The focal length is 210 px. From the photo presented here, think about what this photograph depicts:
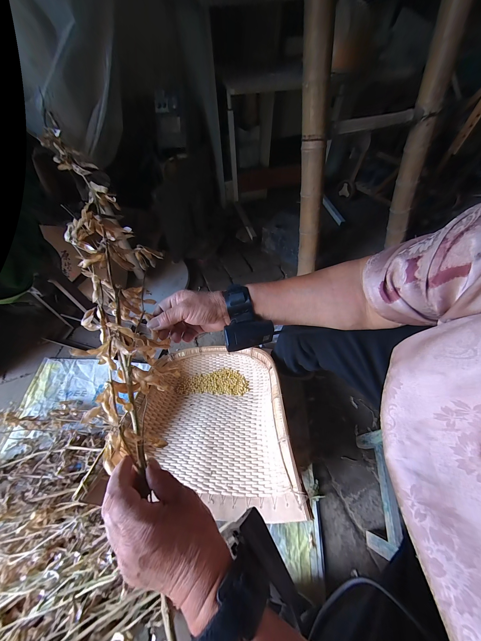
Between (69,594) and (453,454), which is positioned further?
(69,594)

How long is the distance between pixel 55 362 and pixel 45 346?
0.105 m

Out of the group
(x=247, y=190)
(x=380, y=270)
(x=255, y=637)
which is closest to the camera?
(x=255, y=637)

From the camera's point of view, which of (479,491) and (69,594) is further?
(69,594)

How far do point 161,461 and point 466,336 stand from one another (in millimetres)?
655

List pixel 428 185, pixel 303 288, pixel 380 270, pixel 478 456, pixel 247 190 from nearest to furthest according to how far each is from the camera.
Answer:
1. pixel 478 456
2. pixel 380 270
3. pixel 303 288
4. pixel 428 185
5. pixel 247 190

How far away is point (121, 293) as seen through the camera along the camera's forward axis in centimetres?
31.9

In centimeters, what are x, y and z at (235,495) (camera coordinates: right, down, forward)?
(-1.2, 39.7, 48.5)

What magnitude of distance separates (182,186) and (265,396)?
43.84 inches

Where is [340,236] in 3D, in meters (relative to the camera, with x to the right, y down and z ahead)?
(0.531, -0.445, 1.133)

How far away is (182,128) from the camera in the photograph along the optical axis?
1060mm

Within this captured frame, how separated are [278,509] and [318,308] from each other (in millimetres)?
425

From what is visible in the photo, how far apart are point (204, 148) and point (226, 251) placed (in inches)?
20.97

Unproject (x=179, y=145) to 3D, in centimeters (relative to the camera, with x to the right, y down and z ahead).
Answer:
(-31.7, -90.4, 110.7)

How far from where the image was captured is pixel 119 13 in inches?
32.09

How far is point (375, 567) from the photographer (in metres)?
0.505

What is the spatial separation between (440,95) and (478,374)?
0.980m

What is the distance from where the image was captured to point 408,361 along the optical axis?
21.3 centimetres

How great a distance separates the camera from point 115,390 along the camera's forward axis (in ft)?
0.853

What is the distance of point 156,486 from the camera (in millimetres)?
218

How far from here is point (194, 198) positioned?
1.175 metres

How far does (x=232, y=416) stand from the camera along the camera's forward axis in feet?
2.076

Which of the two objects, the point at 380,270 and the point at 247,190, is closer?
the point at 380,270
